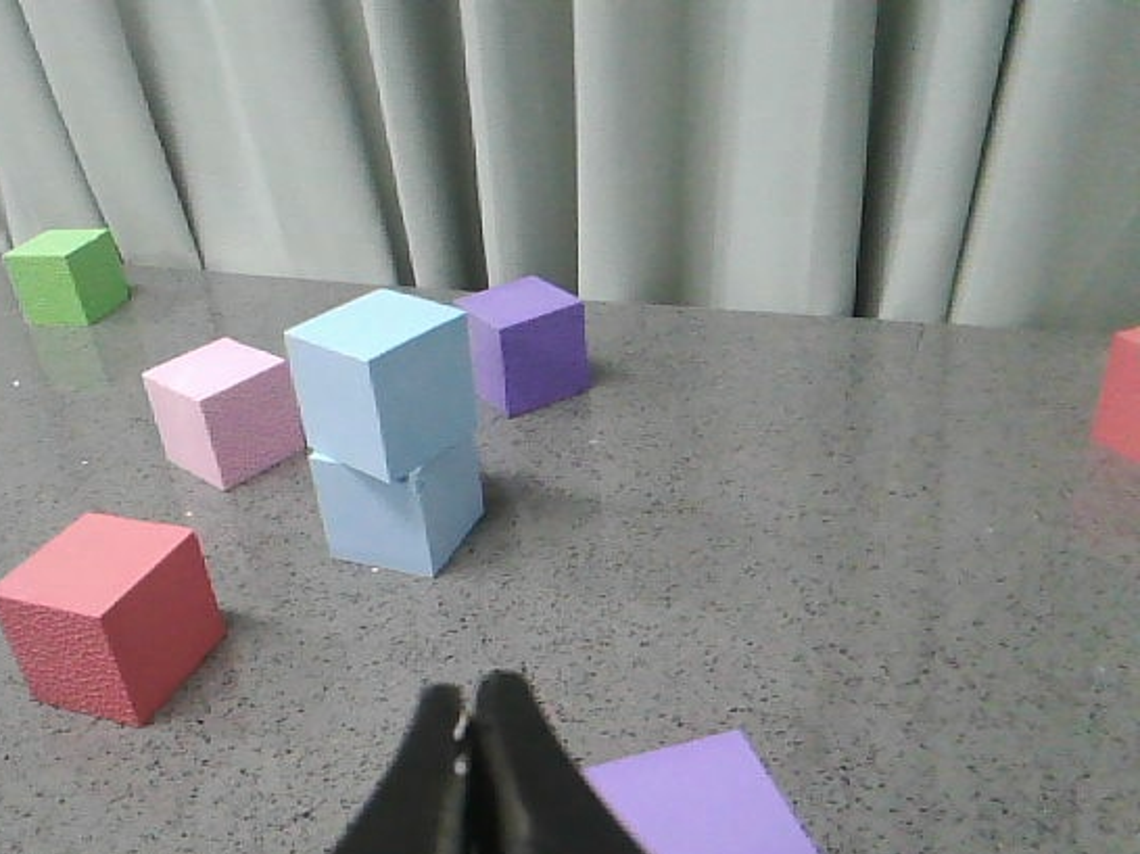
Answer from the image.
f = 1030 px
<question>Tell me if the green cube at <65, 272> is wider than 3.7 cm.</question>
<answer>Yes.</answer>
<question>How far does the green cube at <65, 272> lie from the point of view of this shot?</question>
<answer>Roughly 813 mm.</answer>
